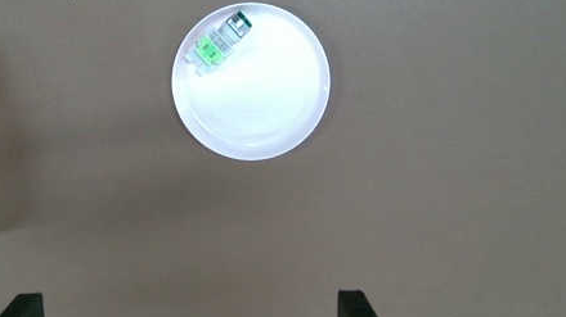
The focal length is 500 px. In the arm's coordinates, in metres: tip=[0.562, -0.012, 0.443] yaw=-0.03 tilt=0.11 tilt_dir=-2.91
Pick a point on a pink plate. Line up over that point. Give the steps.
Pink plate: at (260, 98)
Where the gripper would land: (249, 116)
Gap right in the image: about 0.012 m
Gap up in the image: about 0.022 m
Image right, in the arm's axes = (cos(yaw), sin(yaw)) = (cos(-0.03), sin(-0.03)) = (1.000, -0.030)
Image up, in the arm's axes = (-sin(yaw), cos(yaw)) = (0.030, 1.000)
Move = gap right * image right + gap up * image up = 0.012 * (1.000, -0.030) + 0.022 * (0.030, 1.000) = (0.013, 0.022) m
New position = tip + move = (0.562, -0.012) + (0.013, 0.022) = (0.575, 0.010) m
Distance to move = sqrt(0.013^2 + 0.022^2) = 0.026 m
Lined up before moving (within 0.02 m)? 0.026 >= 0.02, so no
